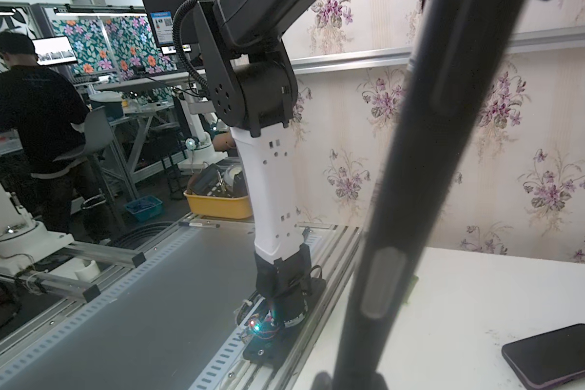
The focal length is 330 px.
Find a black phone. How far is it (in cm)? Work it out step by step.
Pixel: (552, 358)
Edges: (555, 330), (573, 380)
Apparent span = √((573 − 555)² + (380 − 330)²) = 53 px
Real span ≈ 7.1 cm
Depth = focal length × real span ÷ apparent span = 330 × 7.1 ÷ 53 = 44.2 cm
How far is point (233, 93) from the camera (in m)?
0.388
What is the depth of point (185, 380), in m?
0.510
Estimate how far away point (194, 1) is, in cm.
37.2
